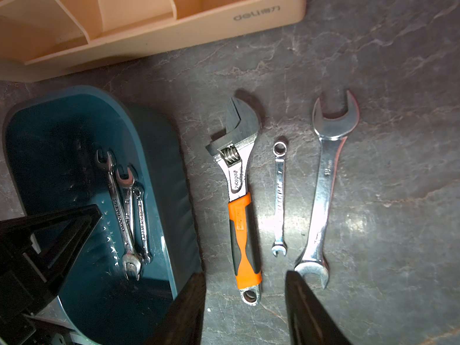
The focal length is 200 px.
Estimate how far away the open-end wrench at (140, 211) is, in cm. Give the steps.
Physical size ≈ 10.1 cm
Edges: (137, 184), (147, 263)
Apparent size = √((147 - 137)² + (263 - 184)²) = 80 px
Distance = focal length × physical size / apparent size = 200 × 10.1 / 80 = 25.2 cm
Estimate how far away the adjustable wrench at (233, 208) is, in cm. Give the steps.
Physical size ≈ 16.5 cm
Edges: (232, 97), (234, 272)
Apparent size = √((234 - 232)² + (272 - 97)²) = 175 px
Distance = focal length × physical size / apparent size = 200 × 16.5 / 175 = 18.9 cm
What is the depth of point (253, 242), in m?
0.200
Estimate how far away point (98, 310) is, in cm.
24.8
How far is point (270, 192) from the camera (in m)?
0.193
